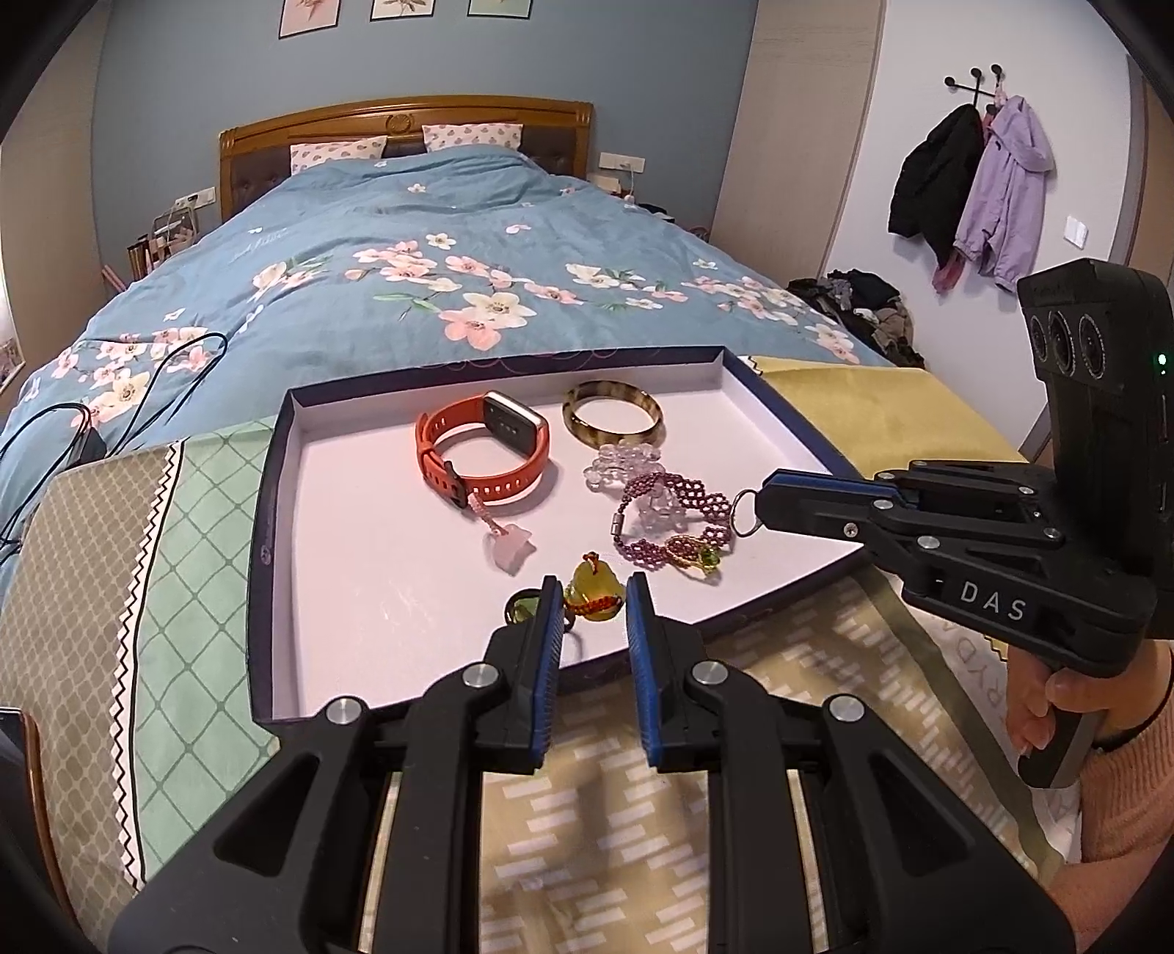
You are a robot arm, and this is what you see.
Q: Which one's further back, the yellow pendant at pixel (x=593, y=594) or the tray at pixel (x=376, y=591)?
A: the tray
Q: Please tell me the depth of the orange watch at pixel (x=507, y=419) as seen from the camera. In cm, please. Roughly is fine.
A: approximately 23 cm
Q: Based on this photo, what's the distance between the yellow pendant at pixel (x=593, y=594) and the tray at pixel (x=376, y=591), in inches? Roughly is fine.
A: approximately 4 in
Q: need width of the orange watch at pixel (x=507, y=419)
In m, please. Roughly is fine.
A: approximately 0.07 m
